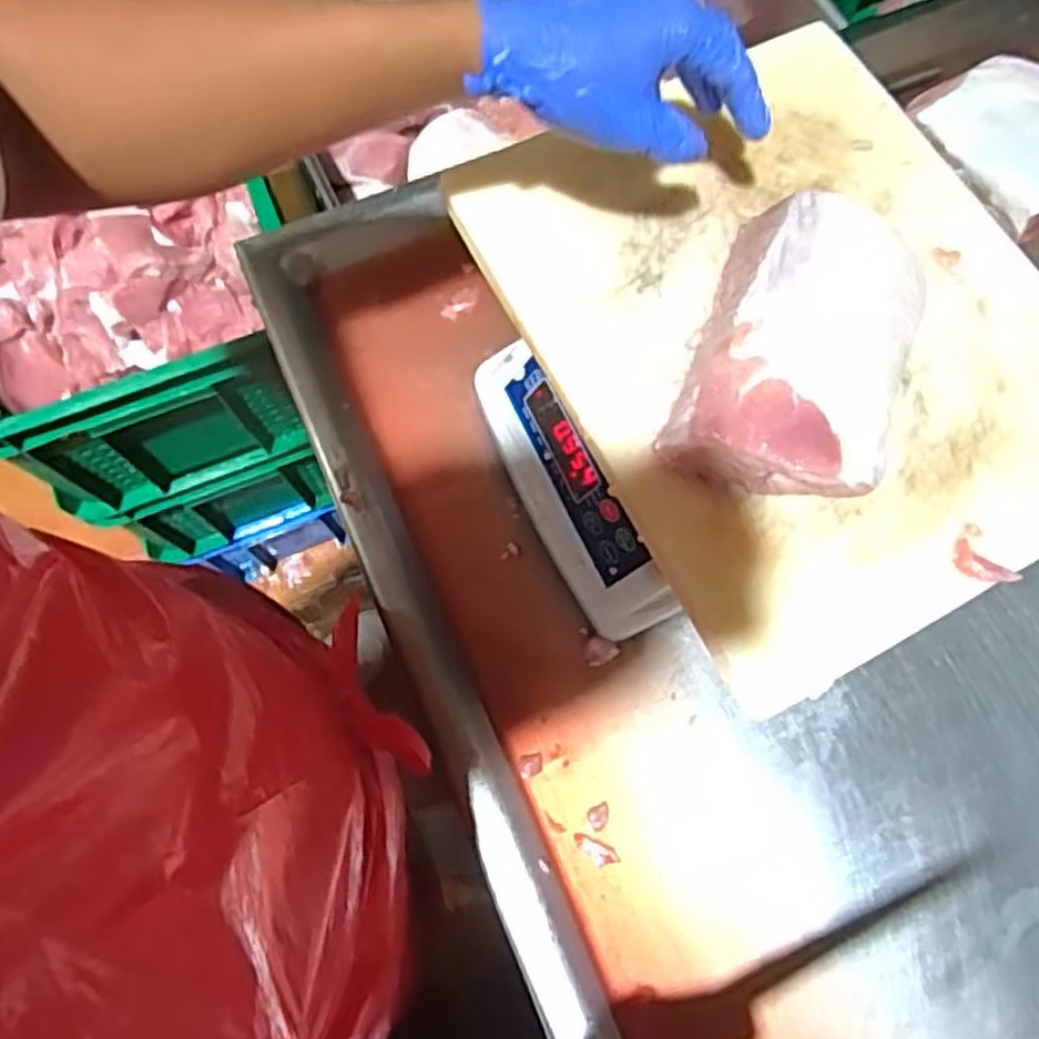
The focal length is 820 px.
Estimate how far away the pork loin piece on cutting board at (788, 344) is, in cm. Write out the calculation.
Opposite edges: (864, 205), (751, 494)
True size ≈ 17.0 cm
Size in pixels = sqrt((864 - 751)^2 + (494 - 205)^2) = 310 px
Distance = focal length * true size / size in pixels = 820 * 17.0 / 310 = 45.0 cm
